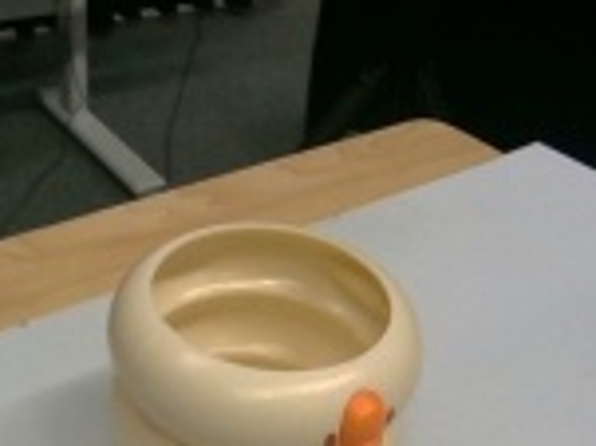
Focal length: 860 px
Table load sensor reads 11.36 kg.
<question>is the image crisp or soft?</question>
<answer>It's soft and a bit blurry, with low detail overall.</answer>
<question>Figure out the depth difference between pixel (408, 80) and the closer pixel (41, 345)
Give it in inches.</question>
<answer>43.2 inches</answer>
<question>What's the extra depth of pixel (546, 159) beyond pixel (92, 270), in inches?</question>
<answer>5.6 inches</answer>
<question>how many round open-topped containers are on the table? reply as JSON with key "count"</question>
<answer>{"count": 1}</answer>
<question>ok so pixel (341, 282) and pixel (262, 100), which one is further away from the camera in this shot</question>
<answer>pixel (262, 100)</answer>
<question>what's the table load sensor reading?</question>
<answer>11.36 kg</answer>
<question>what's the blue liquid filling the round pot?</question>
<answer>no liquid visible, it looks empty</answer>
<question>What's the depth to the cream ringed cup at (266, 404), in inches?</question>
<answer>9.6 inches</answer>
